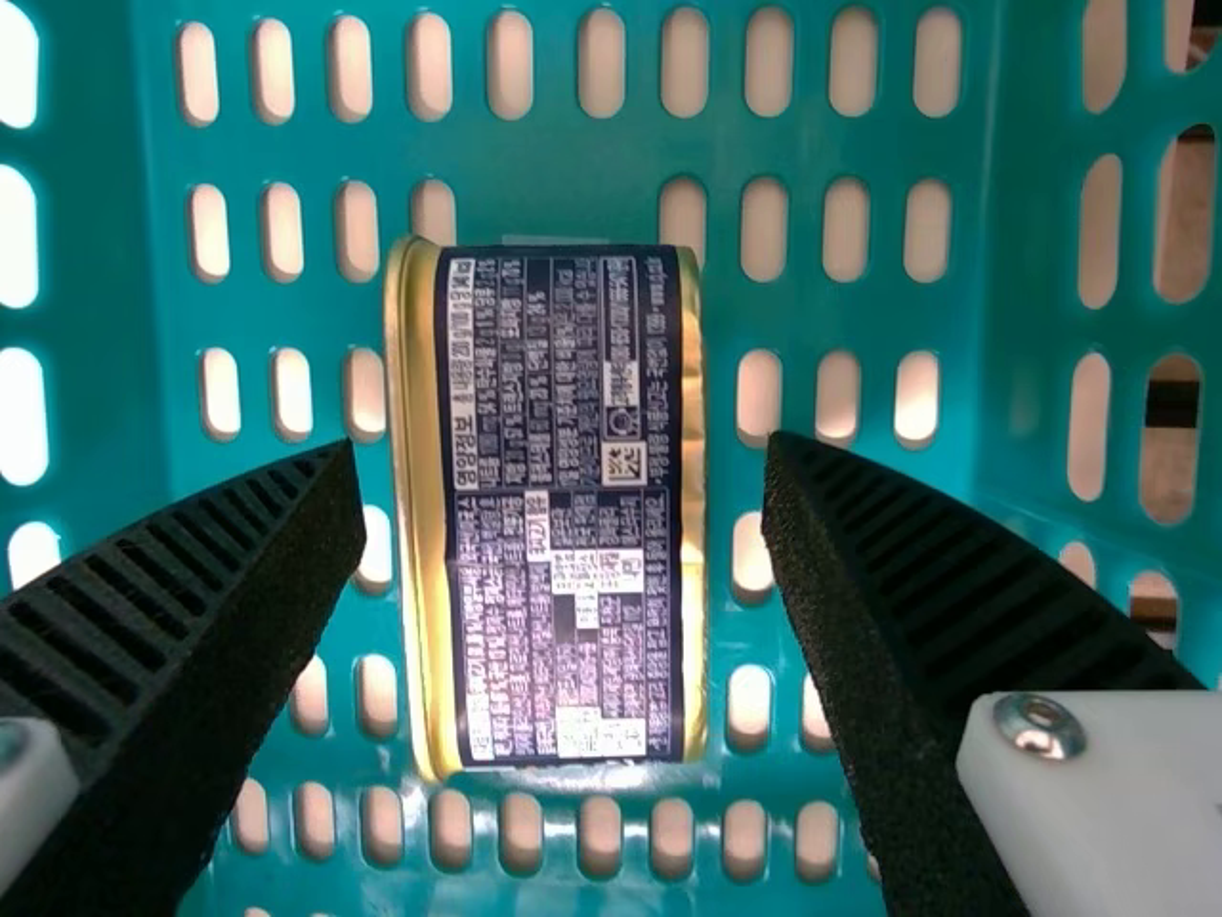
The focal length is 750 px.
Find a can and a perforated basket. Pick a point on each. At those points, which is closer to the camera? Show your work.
Can: at (571, 505), depth: about 12.2 cm
Perforated basket: at (1012, 287), depth: about 15.9 cm
Comparison: 12.2 < 15.9
Closer: can
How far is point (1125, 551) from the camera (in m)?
0.127
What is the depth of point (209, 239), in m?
0.173
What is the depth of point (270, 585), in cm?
10.2
